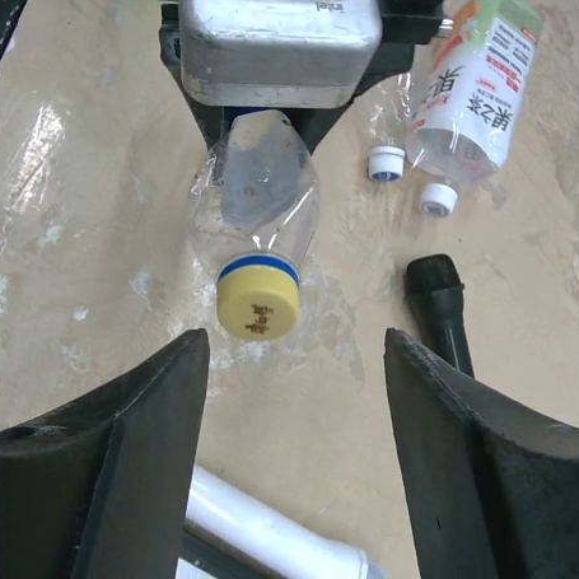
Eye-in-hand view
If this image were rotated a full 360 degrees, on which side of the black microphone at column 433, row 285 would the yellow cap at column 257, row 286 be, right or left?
left
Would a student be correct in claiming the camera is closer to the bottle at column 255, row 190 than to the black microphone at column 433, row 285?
yes
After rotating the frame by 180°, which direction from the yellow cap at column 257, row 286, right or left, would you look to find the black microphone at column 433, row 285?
left
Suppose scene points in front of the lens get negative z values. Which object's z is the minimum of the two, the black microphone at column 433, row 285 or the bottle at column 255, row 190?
the black microphone
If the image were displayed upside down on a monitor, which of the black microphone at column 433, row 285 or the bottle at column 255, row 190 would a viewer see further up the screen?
the black microphone
